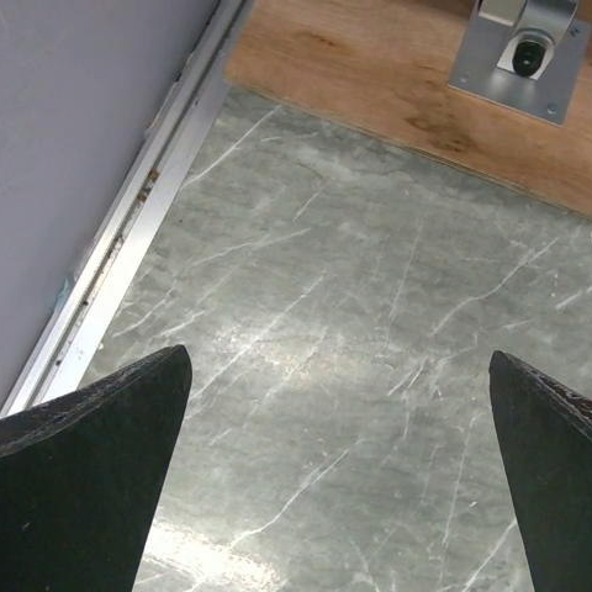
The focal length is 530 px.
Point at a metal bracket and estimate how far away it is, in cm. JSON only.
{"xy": [524, 42], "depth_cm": 39.2}
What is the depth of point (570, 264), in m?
0.426
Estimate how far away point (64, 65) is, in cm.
33.4
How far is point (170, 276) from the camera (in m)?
0.406
